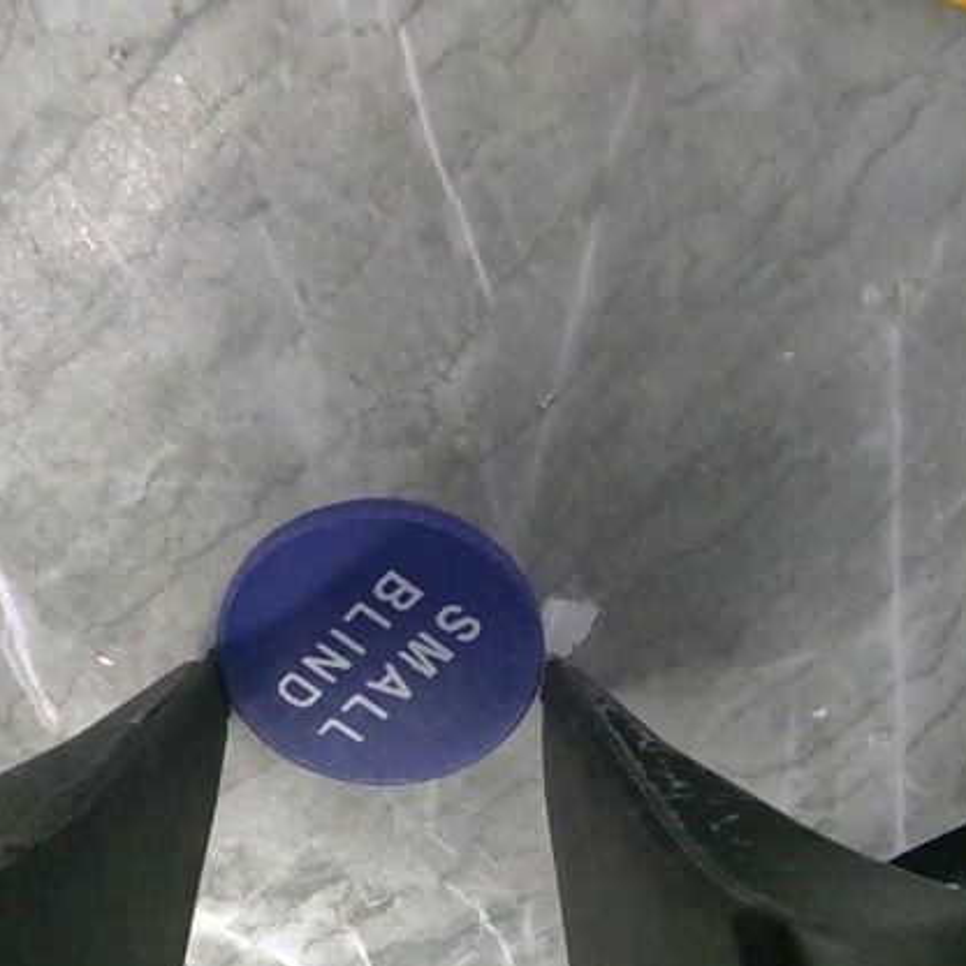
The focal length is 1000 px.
For a two-finger grasp, how wide is the blue disc @ 381,638? I need it in cm. Answer in JSON. -> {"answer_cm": 4.7}
What's the depth to the blue disc @ 381,638? I need it in cm. Answer in JSON. -> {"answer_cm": 14.2}
